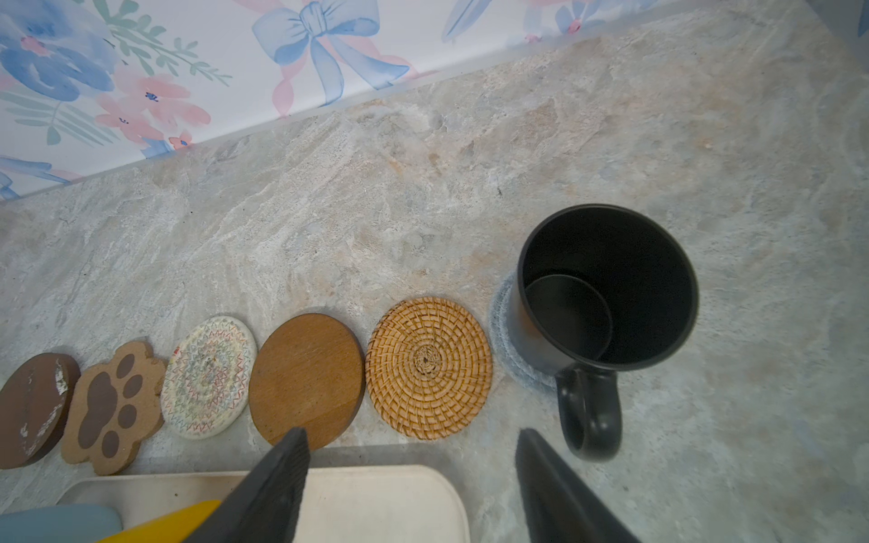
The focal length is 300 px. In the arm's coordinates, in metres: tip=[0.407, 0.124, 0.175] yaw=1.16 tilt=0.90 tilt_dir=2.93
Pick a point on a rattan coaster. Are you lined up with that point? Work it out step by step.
Rattan coaster: at (428, 367)
Where the gripper would land, going straight down: (456, 424)
Offset right in the image ~ -0.021 m
Offset up in the image ~ 0.040 m
Image right, in the arm's axes = (cos(yaw), sin(yaw)) = (cos(1.16), sin(1.16)) = (0.399, 0.917)
Image up, in the arm's axes = (-sin(yaw), cos(yaw)) = (-0.917, 0.399)
Move = offset right * image right + offset up * image up = -0.021 * (0.399, 0.917) + 0.040 * (-0.917, 0.399) = (-0.045, -0.003) m
Goal = tip + move = (0.407, 0.124) + (-0.045, -0.003) = (0.362, 0.121) m
Length of the move = sqrt((-0.045)**2 + (-0.003)**2) = 0.045 m
Lined up (within 0.02 m)? 0.045 >= 0.02, so no
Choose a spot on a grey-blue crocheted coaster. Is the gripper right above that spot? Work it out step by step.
Grey-blue crocheted coaster: at (500, 324)
Where the gripper would land, going straight down: (456, 424)
Offset right in the image ~ 0.040 m
Offset up in the image ~ 0.070 m
Image right, in the arm's axes = (cos(yaw), sin(yaw)) = (cos(1.16), sin(1.16)) = (0.399, 0.917)
Image up, in the arm's axes = (-sin(yaw), cos(yaw)) = (-0.917, 0.399)
Move = offset right * image right + offset up * image up = 0.040 * (0.399, 0.917) + 0.070 * (-0.917, 0.399) = (-0.048, 0.065) m
Goal = tip + move = (0.407, 0.124) + (-0.048, 0.065) = (0.359, 0.189) m
Length of the move = sqrt((-0.048)**2 + 0.065**2) = 0.081 m
Lined up (within 0.02 m)? 0.081 >= 0.02, so no
